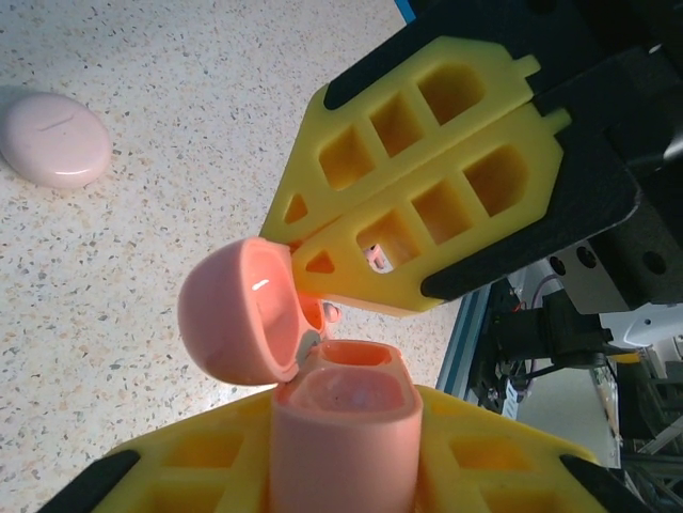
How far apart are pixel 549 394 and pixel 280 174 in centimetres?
56.0

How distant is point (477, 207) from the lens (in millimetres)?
76

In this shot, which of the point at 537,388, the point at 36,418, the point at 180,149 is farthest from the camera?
the point at 537,388

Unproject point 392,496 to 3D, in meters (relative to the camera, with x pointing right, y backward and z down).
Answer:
(0.007, -0.054, 0.031)

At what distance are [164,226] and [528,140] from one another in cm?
23.3

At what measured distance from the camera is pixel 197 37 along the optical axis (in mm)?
309

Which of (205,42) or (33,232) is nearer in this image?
(33,232)

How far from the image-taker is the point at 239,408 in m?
0.07

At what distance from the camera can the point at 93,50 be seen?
0.25 m

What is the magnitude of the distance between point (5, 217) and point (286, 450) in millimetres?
217

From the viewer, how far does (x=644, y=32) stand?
70 mm

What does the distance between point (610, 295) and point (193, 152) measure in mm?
259

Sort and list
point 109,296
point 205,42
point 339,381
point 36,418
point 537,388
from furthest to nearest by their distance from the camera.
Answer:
point 537,388
point 205,42
point 109,296
point 36,418
point 339,381

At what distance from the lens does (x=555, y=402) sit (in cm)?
65.9

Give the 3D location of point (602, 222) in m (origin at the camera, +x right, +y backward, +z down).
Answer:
(0.043, -0.068, -0.005)

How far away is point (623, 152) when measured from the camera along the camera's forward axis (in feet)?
0.22

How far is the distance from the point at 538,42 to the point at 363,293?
5.6 centimetres

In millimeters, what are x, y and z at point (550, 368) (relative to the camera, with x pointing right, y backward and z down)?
(264, -522, 142)

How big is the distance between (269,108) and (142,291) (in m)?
0.19

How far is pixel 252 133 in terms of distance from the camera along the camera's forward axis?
12.86 inches

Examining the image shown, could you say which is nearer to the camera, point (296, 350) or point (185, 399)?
point (296, 350)

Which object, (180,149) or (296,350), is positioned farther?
(180,149)

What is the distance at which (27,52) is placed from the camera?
0.22 metres
